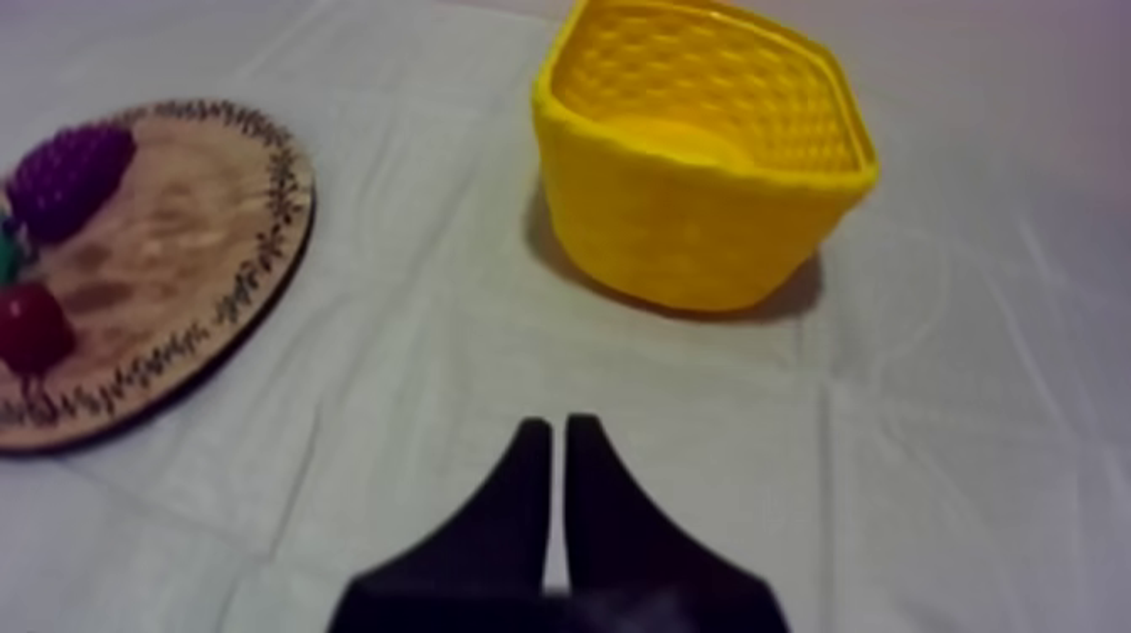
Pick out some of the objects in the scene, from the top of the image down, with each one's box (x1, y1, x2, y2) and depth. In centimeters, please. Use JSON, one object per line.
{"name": "yellow basket", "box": [534, 0, 879, 311], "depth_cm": 46.0}
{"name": "round wooden plate", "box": [0, 101, 313, 453], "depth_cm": 35.3}
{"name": "purple toy grapes", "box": [7, 125, 136, 244], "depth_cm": 31.0}
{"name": "red toy cherry", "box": [0, 283, 76, 375], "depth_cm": 25.1}

